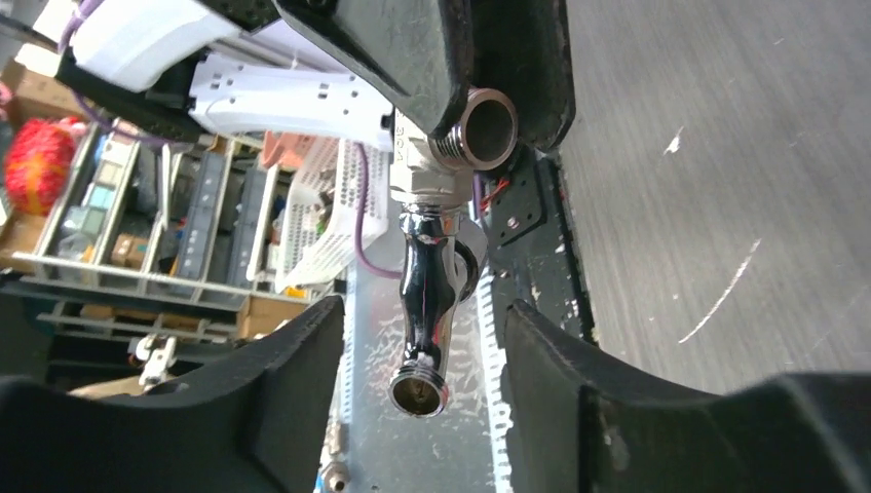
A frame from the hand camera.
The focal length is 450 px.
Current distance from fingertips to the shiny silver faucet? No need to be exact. ~5 cm
